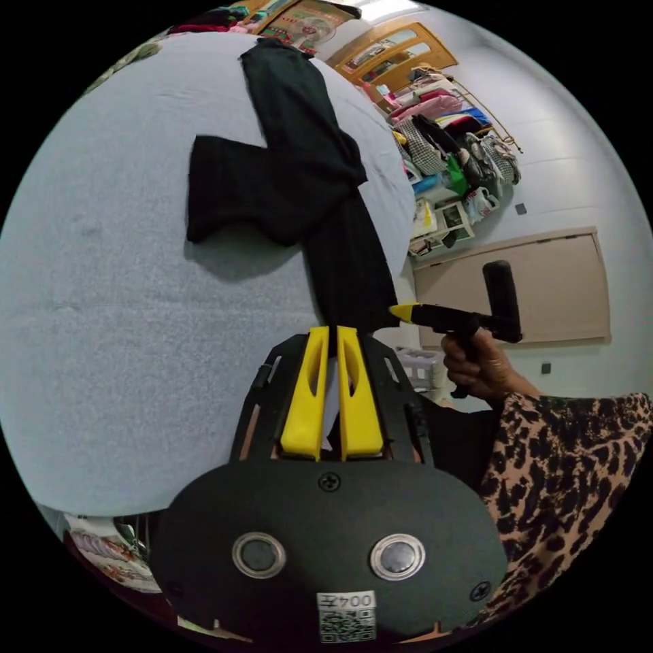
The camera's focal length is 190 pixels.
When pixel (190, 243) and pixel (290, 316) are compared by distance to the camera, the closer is pixel (190, 243).
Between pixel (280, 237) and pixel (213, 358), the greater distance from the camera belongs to pixel (280, 237).
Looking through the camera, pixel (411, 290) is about 2.608 metres away.
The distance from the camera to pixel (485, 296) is 1.927 metres.
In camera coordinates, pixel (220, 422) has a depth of 0.167 metres.
